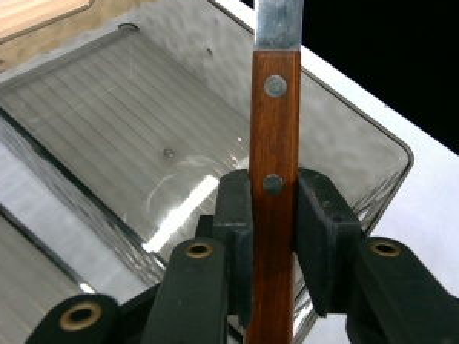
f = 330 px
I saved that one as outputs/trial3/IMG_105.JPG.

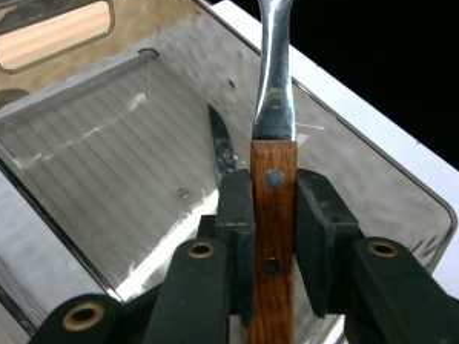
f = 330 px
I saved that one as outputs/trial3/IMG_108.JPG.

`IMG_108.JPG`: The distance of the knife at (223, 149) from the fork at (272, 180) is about 17 cm.
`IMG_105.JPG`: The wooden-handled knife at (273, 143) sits 9 cm from the camera.
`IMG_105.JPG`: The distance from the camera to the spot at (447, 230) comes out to 27 cm.
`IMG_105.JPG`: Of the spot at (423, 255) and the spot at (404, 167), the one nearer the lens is the spot at (404, 167).
